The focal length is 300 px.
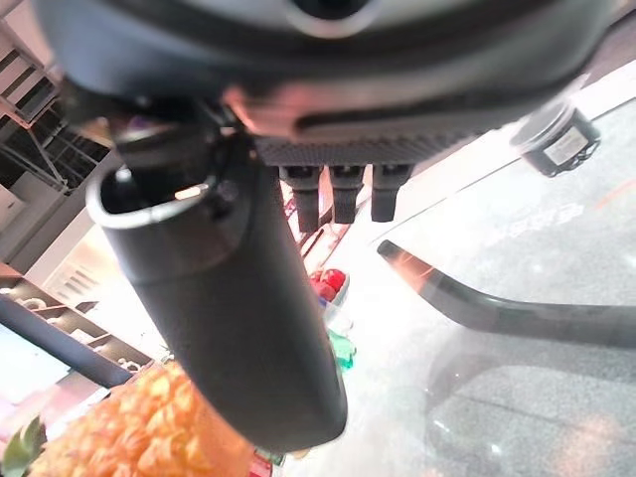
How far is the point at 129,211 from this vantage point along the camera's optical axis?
0.181 feet

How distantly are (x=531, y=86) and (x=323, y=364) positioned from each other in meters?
0.07

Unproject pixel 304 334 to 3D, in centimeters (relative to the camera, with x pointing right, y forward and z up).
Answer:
(-0.3, 7.1, -2.0)

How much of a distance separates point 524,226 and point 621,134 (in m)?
0.11

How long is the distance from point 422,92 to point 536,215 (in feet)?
1.04

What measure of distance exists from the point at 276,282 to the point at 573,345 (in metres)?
0.22

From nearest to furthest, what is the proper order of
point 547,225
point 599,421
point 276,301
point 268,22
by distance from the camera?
point 268,22 < point 276,301 < point 599,421 < point 547,225

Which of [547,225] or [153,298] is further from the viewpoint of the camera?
[547,225]

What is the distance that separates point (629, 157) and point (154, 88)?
0.35 meters

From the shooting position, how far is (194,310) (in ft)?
0.19

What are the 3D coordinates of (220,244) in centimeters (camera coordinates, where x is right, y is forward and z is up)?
(-1.7, 5.4, 0.1)

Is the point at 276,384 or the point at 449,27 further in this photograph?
the point at 276,384

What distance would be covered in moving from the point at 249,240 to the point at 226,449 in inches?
4.70

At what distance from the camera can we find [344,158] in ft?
0.23

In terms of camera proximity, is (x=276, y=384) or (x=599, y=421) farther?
(x=599, y=421)

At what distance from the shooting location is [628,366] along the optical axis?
0.510 feet

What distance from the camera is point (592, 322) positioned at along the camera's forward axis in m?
0.19

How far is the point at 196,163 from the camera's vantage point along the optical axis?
51 mm

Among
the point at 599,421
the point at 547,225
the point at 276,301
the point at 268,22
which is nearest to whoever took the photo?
the point at 268,22

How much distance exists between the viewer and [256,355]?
6.6cm

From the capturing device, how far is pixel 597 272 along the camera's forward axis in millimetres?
207

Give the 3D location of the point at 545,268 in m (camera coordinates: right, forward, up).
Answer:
(0.187, 0.247, -0.017)

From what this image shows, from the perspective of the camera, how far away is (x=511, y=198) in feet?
1.10
